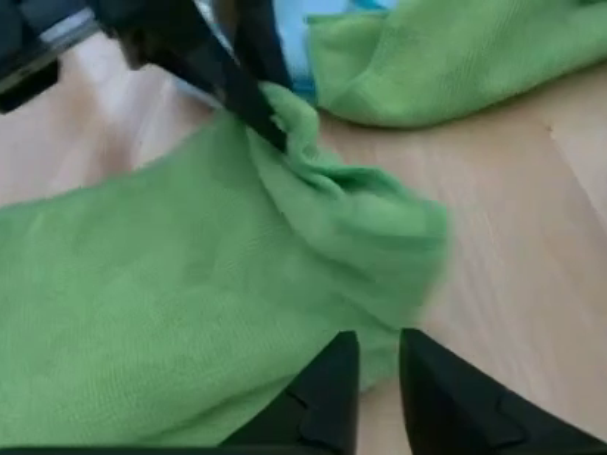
[INFO] left/right shift for the green towel at (414,65): Right 0.04 m
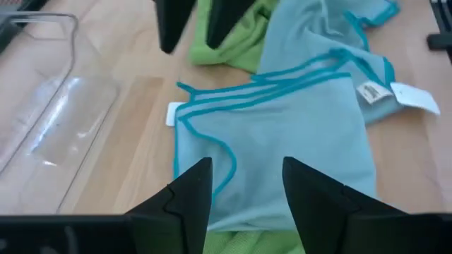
[INFO] left/right shift for the white tag at (414,97): Right 0.19 m
